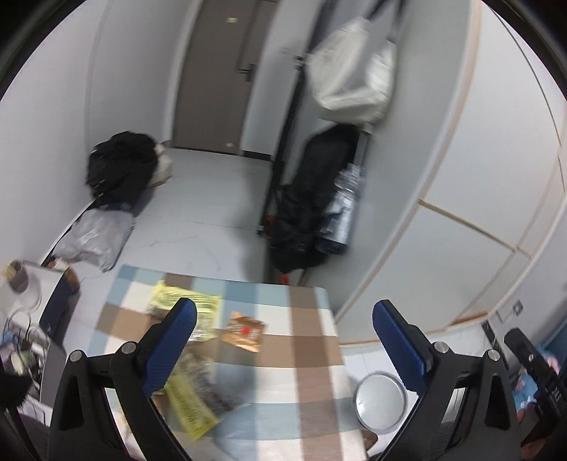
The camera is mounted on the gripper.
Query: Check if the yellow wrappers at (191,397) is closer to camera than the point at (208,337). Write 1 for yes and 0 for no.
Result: 1
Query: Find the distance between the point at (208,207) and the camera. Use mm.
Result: around 1362 mm
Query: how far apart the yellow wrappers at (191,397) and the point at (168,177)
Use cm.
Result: around 165.2 cm
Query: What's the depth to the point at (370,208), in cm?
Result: around 45.9 cm
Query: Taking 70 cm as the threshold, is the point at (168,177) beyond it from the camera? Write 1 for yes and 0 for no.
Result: 1
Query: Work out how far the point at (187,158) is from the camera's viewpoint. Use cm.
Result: around 194.7 cm
